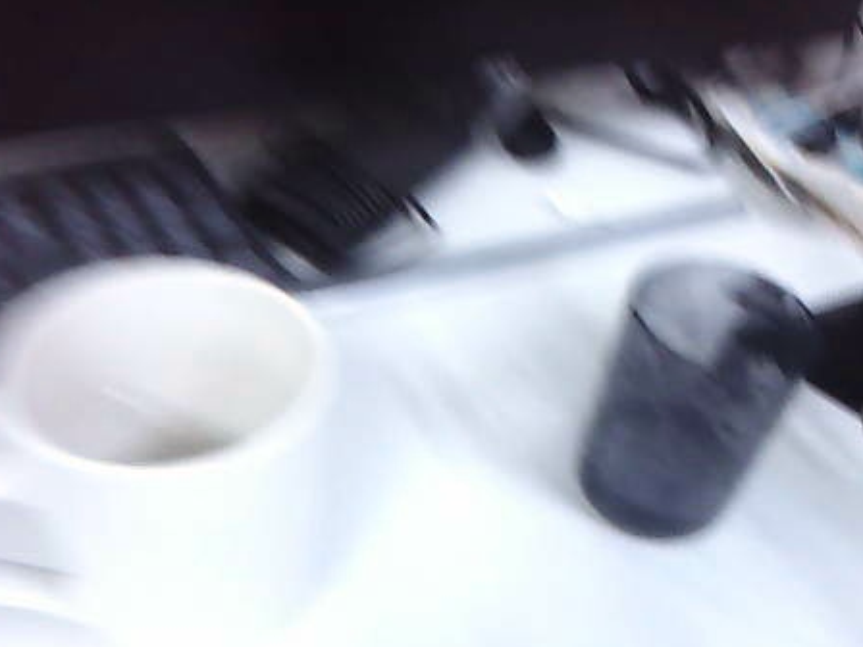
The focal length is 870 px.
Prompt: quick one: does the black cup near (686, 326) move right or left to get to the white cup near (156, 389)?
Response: Left

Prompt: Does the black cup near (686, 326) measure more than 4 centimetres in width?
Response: Yes

